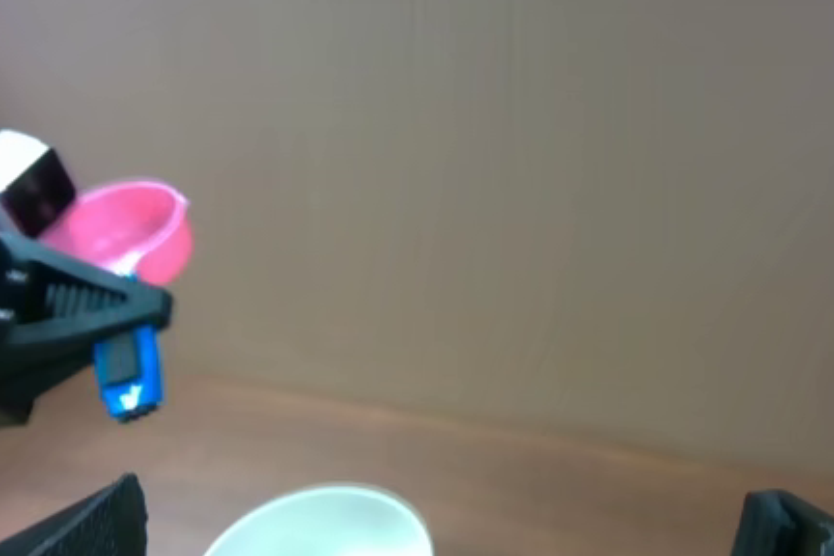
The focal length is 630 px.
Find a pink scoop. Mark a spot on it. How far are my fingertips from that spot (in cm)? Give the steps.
Where the fingertips would meet: pixel (449, 518), depth ≈ 9.5 cm
Pink scoop: pixel (124, 230), depth ≈ 35.3 cm
Ahead = object depth - fingertip depth = 35.3 - 9.5 = 25.8 cm
Right of the fingertips ≈ -18.5 cm
Down from the fingertips ≈ -6.8 cm
Total distance = √(ahead² + right² + down²) = √(25.8² + (-18.5)² + (-6.8)²) = 32.5 cm
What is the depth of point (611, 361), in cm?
64.0
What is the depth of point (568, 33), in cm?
52.5
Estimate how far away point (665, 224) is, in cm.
56.3
